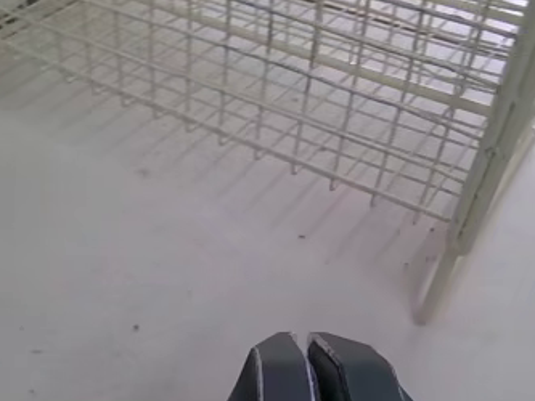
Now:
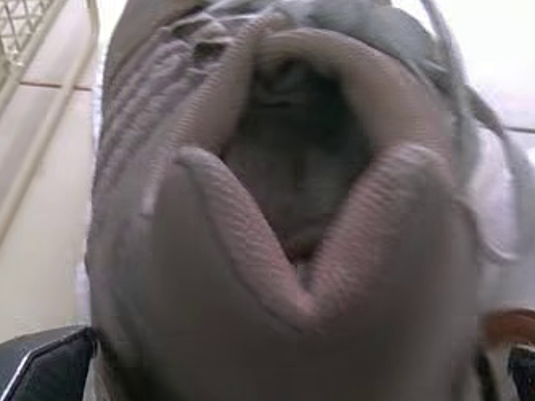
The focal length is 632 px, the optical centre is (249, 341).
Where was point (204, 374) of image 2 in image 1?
out of view
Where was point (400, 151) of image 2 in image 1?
out of view
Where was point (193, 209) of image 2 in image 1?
out of view
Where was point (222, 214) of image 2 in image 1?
out of view
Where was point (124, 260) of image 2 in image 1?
out of view
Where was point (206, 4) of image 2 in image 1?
out of view
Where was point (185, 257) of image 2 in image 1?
out of view
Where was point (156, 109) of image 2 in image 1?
out of view
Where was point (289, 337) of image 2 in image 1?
out of view
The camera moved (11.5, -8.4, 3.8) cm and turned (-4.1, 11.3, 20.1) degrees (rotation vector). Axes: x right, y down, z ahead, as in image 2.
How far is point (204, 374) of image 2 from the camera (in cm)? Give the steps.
Match in image 1: out of view, so can't triangulate
Depth by eye ≈ 7.7 cm
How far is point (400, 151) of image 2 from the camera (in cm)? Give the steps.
Match in image 1: out of view, so can't triangulate
Depth by eye ≈ 7.3 cm
